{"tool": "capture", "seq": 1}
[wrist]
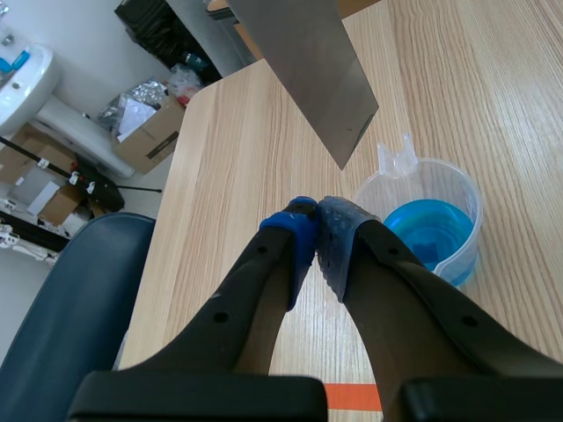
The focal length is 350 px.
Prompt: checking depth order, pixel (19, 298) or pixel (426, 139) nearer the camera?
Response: Pixel (426, 139)

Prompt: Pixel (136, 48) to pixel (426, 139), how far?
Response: Approximately 2301 mm

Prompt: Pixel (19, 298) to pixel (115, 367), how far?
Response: Approximately 1427 mm

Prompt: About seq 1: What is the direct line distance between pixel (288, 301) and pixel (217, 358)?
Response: Approximately 50 mm

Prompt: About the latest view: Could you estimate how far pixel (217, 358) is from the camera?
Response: Approximately 60 mm

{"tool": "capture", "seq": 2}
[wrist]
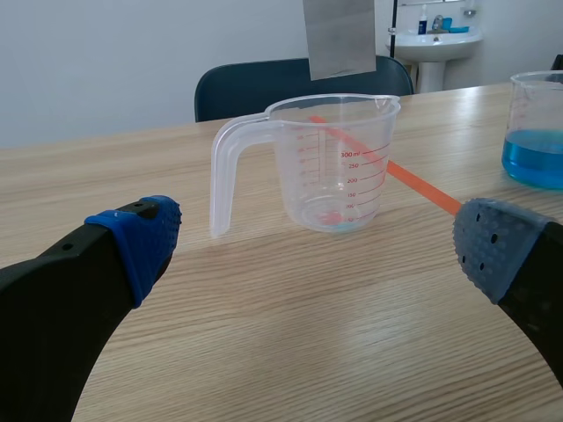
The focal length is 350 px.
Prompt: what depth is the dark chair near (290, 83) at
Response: Approximately 703 mm

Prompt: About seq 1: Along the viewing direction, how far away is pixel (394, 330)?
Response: Approximately 83 mm

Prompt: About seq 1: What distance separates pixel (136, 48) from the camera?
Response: Approximately 2152 mm

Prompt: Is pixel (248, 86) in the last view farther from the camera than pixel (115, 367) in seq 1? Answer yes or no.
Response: Yes

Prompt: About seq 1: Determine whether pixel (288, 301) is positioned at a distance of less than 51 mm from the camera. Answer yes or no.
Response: No

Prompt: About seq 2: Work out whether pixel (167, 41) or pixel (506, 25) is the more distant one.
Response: Pixel (506, 25)

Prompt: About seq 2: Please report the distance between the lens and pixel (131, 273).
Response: Approximately 90 mm

